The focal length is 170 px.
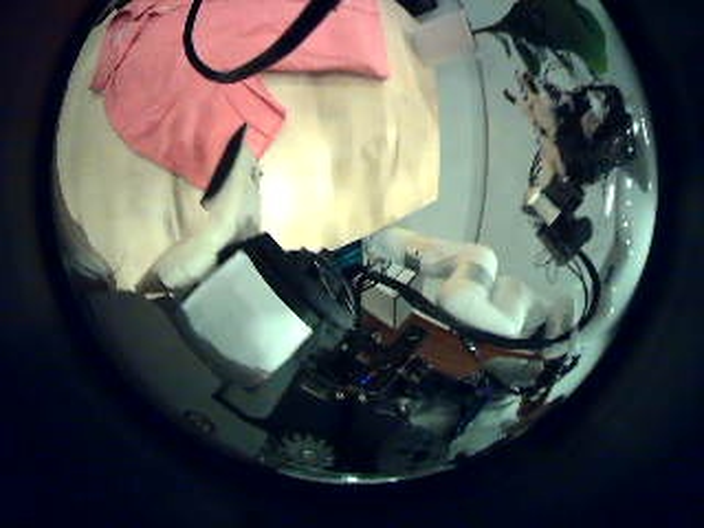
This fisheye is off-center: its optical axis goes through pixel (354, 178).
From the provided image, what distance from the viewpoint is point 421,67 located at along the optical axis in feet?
1.692

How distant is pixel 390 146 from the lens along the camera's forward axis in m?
0.414

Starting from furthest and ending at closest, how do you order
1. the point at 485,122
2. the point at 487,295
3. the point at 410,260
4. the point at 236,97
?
the point at 485,122 > the point at 410,260 > the point at 487,295 > the point at 236,97

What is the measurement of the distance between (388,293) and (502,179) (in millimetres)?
1018

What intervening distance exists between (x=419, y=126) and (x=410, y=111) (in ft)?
0.228

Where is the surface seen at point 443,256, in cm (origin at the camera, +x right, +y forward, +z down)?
(18.9, 30.8, 16.7)

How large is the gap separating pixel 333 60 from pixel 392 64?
0.241 meters

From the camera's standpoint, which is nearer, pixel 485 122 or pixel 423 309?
pixel 423 309

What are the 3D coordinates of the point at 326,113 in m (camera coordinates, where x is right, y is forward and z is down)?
(-0.050, 0.284, -0.116)

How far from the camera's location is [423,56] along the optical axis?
480 mm

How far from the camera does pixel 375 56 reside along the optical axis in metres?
0.348

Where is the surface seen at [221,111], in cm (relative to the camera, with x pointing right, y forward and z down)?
(-16.8, 16.4, -8.4)

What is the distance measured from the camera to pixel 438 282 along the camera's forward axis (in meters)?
1.138

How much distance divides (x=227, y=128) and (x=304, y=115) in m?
0.122

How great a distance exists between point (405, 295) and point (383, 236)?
0.569 ft

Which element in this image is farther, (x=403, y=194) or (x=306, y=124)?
(x=403, y=194)

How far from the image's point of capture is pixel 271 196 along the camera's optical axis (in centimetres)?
23.4

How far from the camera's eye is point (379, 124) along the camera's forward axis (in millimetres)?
380

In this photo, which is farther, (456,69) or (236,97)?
(456,69)

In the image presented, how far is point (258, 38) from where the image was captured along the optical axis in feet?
0.514

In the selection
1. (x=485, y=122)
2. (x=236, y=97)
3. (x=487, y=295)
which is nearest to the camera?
(x=236, y=97)

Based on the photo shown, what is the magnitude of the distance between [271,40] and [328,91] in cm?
13.4

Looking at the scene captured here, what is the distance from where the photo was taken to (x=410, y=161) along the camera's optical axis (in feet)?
1.601
